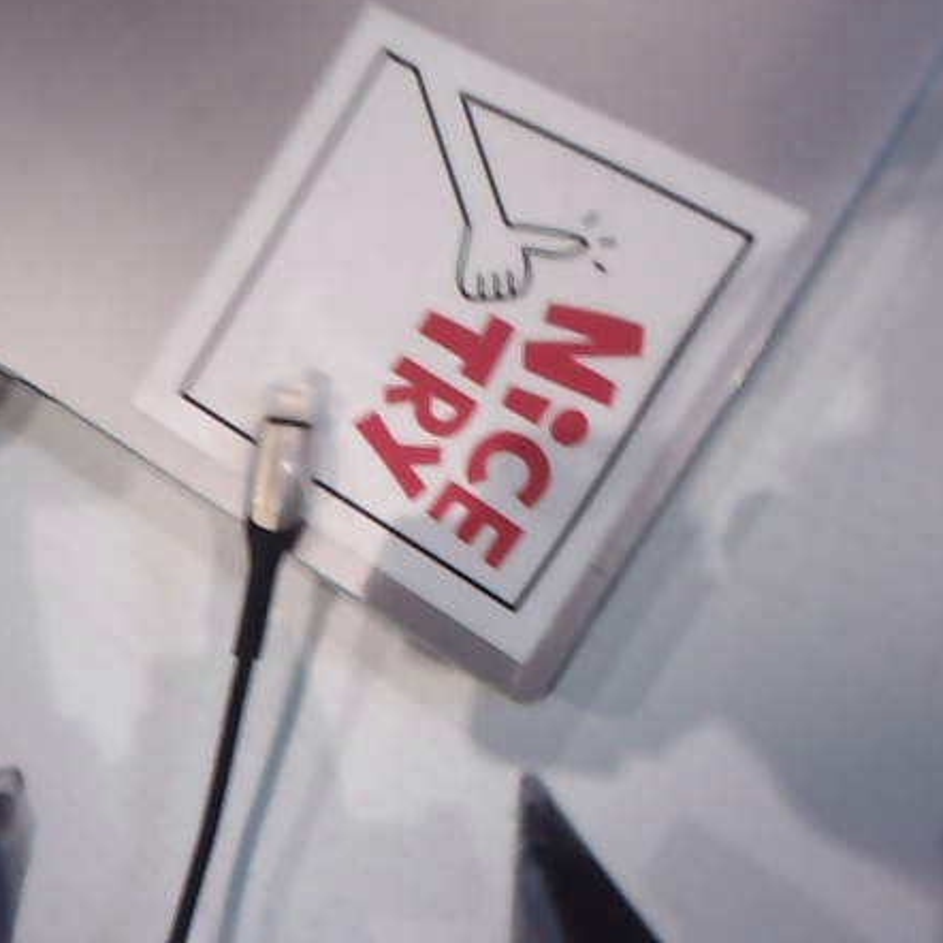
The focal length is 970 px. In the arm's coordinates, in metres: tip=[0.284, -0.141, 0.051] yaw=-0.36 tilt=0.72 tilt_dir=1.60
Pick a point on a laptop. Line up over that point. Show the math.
Laptop: at (82, 112)
Going straight down, the gripper lands at: (462, 707)
Offset right in the picture ≈ -0.074 m
Offset up in the picture ≈ 0.118 m
Picture right, in the arm's axes = (cos(yaw), sin(yaw)) = (cos(-0.36), sin(-0.36)) = (0.936, -0.352)
Picture up, in the arm's axes = (-sin(yaw), cos(yaw)) = (0.352, 0.936)
Move = offset right × picture right + offset up × picture up = -0.074 × (0.936, -0.352) + 0.118 × (0.352, 0.936) = (-0.028, 0.136) m
Target = tip + move = (0.284, -0.141) + (-0.028, 0.136) = (0.256, -0.005) m
Length of the move = √((-0.028)² + 0.136²) = 0.139 m
Lined up before the move (within 0.02 m)? 0.139 ≥ 0.02, so no
